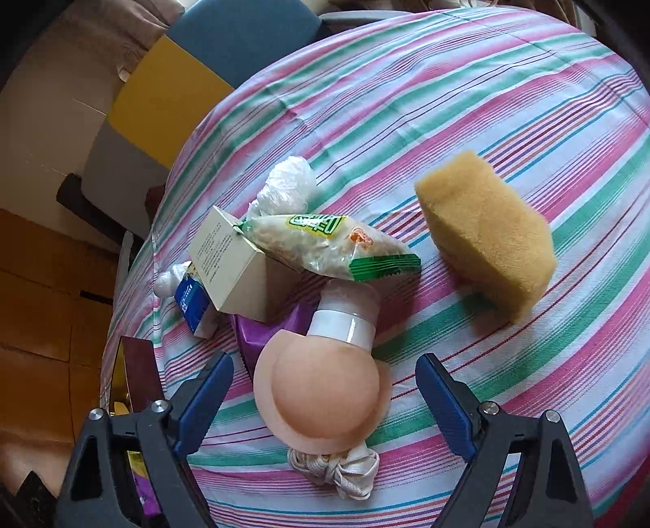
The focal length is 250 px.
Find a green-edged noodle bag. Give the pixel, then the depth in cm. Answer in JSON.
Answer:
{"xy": [325, 244], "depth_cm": 13.0}

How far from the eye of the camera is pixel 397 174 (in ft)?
0.553

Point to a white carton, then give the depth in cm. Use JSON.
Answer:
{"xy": [232, 264], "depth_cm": 16.0}

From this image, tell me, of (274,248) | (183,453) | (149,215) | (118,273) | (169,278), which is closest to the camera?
(183,453)

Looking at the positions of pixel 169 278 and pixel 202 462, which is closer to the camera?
pixel 202 462

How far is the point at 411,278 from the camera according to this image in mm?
145

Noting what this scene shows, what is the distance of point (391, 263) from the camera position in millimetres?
121

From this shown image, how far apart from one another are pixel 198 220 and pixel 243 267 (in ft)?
0.730

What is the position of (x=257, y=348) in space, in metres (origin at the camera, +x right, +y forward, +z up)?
(-0.040, 0.143, -0.038)

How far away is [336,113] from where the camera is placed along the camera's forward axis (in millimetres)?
223

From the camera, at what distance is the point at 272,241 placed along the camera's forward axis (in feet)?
0.490

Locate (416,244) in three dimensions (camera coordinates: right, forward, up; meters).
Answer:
(0.058, 0.148, 0.025)

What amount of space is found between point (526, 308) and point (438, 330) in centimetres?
5.4

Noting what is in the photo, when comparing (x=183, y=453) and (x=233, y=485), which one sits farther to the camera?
(x=233, y=485)

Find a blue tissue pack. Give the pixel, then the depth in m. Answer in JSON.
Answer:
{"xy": [191, 301], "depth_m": 0.222}

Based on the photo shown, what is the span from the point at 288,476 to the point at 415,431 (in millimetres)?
103

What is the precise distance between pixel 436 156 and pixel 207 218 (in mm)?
197

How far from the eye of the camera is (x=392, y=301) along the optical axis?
147mm

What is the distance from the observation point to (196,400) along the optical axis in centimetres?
7.5

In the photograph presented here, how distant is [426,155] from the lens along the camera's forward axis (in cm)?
15.8

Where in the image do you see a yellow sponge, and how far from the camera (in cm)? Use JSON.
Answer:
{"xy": [488, 240], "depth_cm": 7.4}

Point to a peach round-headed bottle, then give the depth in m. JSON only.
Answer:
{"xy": [321, 390], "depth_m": 0.107}
